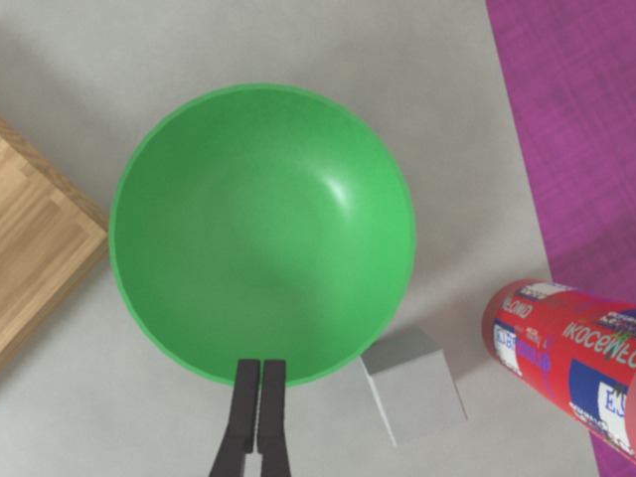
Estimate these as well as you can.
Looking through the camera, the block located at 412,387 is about 0.227 meters away.
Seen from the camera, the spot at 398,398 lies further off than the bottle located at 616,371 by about 0.064 meters.
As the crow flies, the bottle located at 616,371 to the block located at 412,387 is 0.095 meters.
